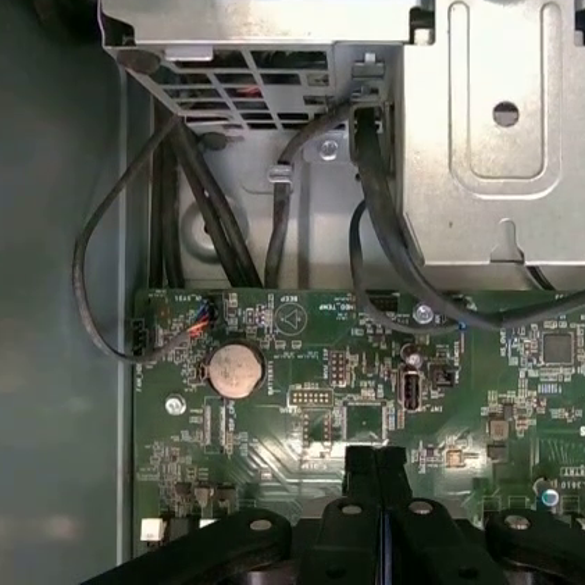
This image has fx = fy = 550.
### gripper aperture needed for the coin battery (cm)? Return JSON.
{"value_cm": 2.1}

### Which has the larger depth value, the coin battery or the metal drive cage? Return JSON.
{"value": "coin battery"}

